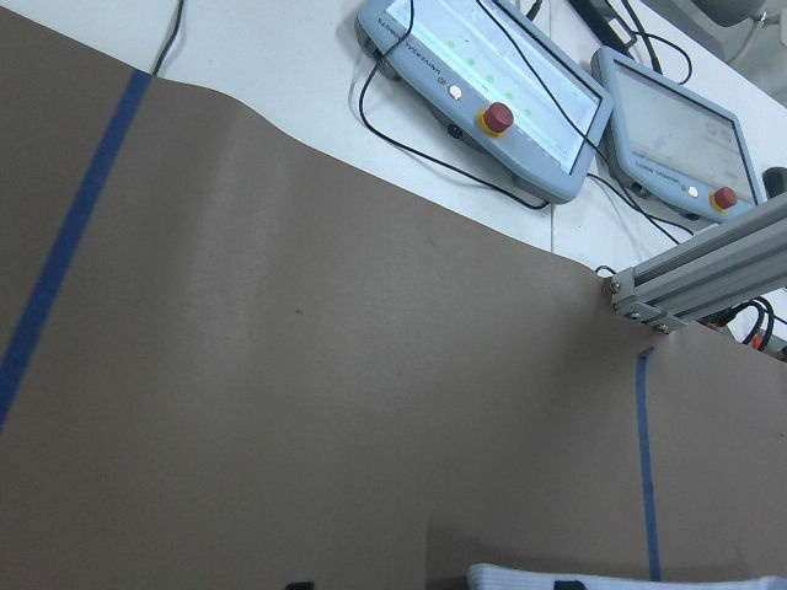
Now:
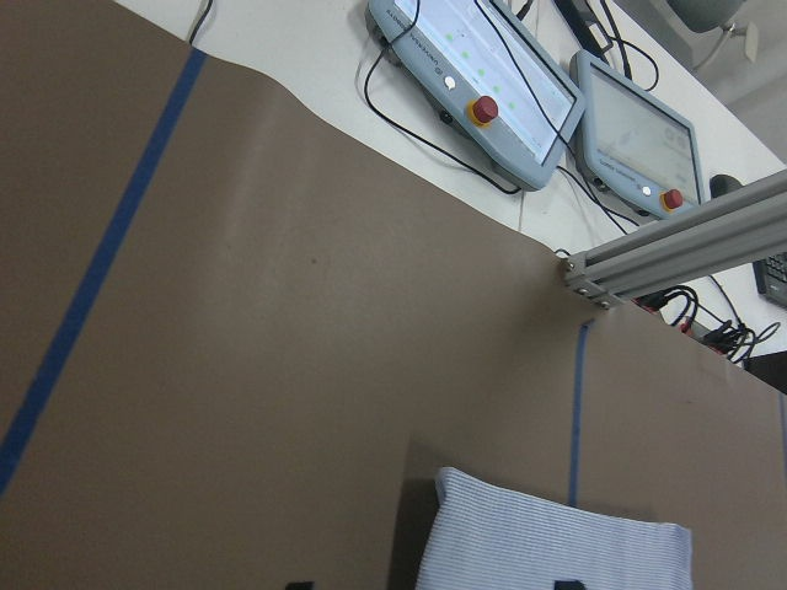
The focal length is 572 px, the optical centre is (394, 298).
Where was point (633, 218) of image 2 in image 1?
[683, 223]
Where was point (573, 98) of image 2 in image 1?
[598, 99]
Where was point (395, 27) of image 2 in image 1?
[388, 37]
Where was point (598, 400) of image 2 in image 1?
[668, 446]
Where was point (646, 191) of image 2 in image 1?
[692, 192]
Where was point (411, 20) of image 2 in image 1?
[405, 28]
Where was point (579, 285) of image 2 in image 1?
[630, 309]
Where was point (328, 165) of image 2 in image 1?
[310, 193]
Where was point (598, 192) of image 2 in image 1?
[638, 198]
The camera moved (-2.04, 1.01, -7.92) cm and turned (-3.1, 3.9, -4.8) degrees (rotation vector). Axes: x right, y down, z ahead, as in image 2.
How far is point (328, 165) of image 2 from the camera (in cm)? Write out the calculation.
Match in image 1: (310, 193)
Lens distortion: small
With the camera's turn undone = (310, 193) rotated by (3.1, -3.9, 4.8) degrees = (279, 151)
Disparity in x = 279 - 328 = -49 px
Pixels from centre = 279 - 394 = -115 px
Depth = (focal length * move right - pixels from centre * move ahead) / disparity = (572 * (-2.04) - (-115) * (-7.92)) / (-49) = (-1166.88 - 910.8) / (-49) = -2077.68 / (-49) = 42.4 cm
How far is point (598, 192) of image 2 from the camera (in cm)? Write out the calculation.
Match in image 1: (638, 198)
Lens distortion: small
With the camera's turn undone = (638, 198) rotated by (3.1, -3.9, 4.8) degrees = (604, 188)
Disparity in x = 604 - 598 = 6 px, too small to triangulate
Depth by eye: about 82.3 cm
